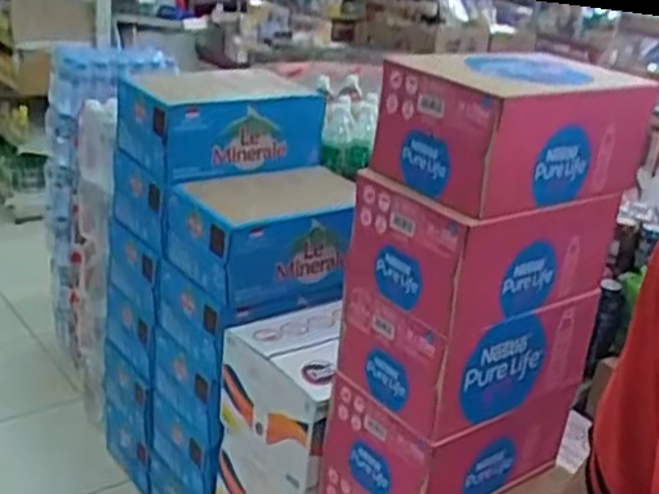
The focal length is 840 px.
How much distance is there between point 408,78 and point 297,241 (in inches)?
22.86

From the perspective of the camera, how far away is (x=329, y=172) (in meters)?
2.227

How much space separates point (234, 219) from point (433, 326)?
631 mm

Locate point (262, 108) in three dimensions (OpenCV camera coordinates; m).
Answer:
(-0.160, -0.327, 1.993)

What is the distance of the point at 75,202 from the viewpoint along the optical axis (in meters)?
2.615

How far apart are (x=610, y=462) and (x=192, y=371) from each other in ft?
4.794

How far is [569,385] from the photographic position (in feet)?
5.062

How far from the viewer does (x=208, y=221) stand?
5.690 feet

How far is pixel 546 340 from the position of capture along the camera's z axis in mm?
1414

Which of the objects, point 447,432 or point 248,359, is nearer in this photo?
point 447,432

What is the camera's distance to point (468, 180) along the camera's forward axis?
3.888ft

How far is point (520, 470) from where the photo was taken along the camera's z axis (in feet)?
4.952

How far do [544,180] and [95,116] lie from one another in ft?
4.898

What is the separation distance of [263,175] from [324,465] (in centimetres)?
73.2

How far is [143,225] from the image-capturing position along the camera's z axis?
2.068 m

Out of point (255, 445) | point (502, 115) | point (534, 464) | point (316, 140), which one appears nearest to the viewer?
point (502, 115)

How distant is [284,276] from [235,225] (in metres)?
0.160

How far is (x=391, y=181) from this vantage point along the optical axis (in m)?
1.314

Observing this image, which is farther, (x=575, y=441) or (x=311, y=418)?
(x=575, y=441)

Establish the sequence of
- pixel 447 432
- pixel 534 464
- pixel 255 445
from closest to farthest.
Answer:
pixel 447 432, pixel 534 464, pixel 255 445

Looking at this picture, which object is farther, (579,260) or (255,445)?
(255,445)

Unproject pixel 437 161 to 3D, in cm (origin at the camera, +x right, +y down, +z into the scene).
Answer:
(16.1, -12.7, 124.5)

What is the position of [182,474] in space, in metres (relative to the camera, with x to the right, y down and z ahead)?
(-0.350, 0.543, 2.008)
